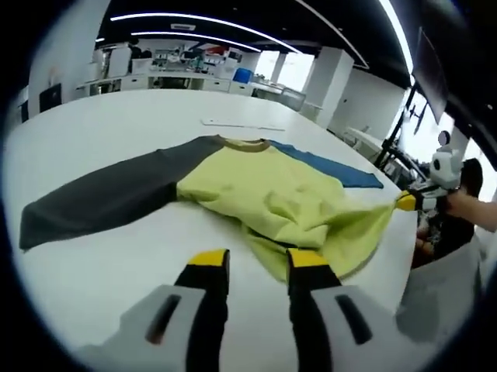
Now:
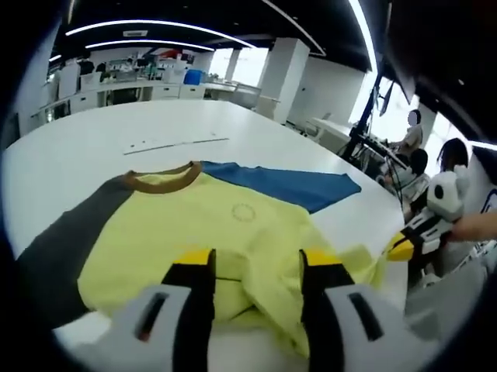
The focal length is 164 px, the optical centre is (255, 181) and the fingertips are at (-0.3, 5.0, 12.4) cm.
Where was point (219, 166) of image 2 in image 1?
[281, 145]
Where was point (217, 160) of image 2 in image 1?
[279, 141]
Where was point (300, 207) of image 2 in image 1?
[337, 180]
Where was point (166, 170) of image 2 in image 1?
[243, 140]
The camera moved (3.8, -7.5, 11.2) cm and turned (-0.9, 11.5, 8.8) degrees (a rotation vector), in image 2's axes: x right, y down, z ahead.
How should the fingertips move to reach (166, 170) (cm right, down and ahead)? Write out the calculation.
Same point in image 1: (243, 140)
Lens distortion: too large to triangulate
Depth by eye ≈ 26.6 cm
Right of the camera ≈ -16.1 cm
Down from the camera ≈ -2.0 cm
Offset = (right, down, depth) - fingertips = (-16.1, -2.0, 26.6) - (-0.3, 5.0, 12.4) = (-15.8, -7.0, 14.2) cm
If I closed now, would that point be between the fingertips? no
